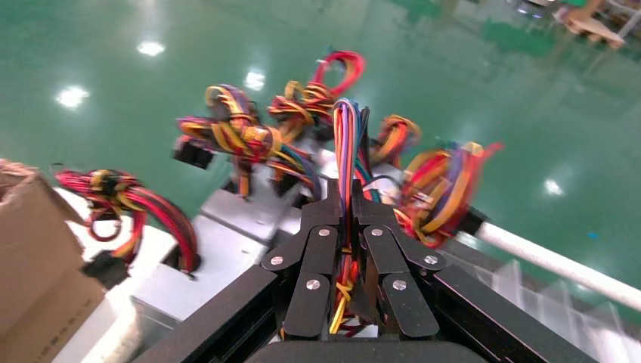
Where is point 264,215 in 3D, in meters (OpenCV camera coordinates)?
(-0.051, 0.026, 0.285)

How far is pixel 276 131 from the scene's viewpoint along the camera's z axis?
11.01 inches

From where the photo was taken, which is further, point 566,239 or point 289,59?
point 289,59

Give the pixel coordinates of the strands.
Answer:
(346, 140)

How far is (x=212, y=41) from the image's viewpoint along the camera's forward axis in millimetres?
2203

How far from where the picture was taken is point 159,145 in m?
1.53

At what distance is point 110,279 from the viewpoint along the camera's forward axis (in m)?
0.23

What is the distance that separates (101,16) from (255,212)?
2.51 metres

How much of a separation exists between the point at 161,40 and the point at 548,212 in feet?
8.38

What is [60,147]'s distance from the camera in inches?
55.28

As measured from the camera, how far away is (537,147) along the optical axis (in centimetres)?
226.2

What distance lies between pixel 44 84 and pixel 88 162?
597 mm

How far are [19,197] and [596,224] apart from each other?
2.46 m

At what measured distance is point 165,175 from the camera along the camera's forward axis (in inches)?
56.27

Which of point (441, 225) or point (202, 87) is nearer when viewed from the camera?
point (441, 225)

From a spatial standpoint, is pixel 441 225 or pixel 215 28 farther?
pixel 215 28

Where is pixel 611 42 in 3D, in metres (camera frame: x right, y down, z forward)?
(3.467, -1.714, 3.931)

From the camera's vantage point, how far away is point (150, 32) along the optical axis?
2.10 metres
